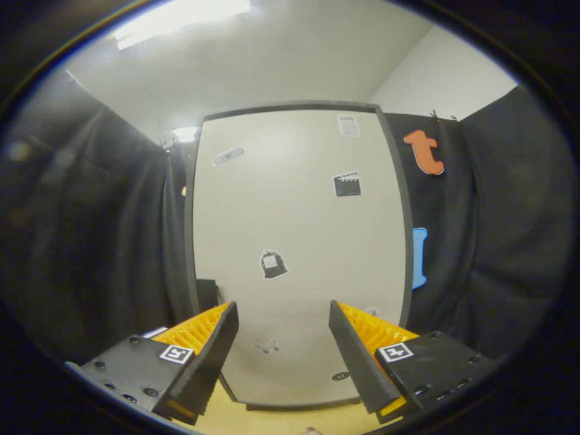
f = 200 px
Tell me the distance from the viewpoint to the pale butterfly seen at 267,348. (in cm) 25.9 cm
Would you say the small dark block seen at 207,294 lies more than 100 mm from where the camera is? Yes
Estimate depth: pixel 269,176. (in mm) 298 mm
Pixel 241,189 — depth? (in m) 0.298 m
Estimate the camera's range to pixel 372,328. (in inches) 3.6 in
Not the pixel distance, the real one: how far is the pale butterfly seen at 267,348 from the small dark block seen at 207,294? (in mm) 149 mm
